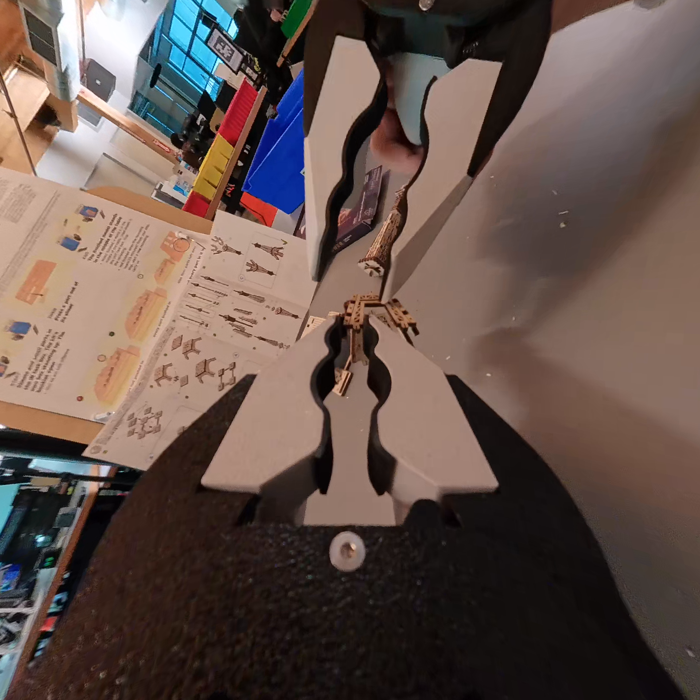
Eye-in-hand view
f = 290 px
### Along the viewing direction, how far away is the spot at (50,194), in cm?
40.3cm.

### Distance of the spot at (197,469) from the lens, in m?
The spot at (197,469) sits about 0.067m away.

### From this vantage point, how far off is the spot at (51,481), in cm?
The spot at (51,481) sits about 202.1cm away.

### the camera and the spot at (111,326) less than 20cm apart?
No.

